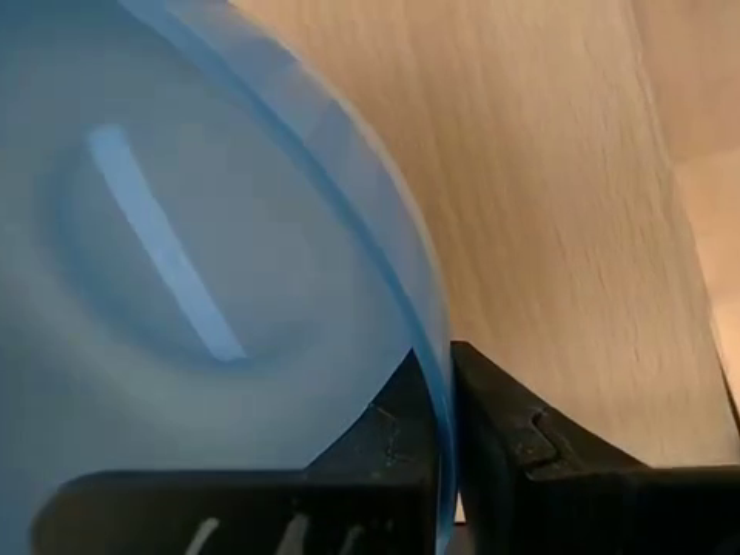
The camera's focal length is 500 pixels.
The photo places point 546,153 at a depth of 0.14 metres.
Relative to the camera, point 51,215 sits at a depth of 0.14 metres.
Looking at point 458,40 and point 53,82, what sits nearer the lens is point 53,82.
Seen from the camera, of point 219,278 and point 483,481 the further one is point 219,278.
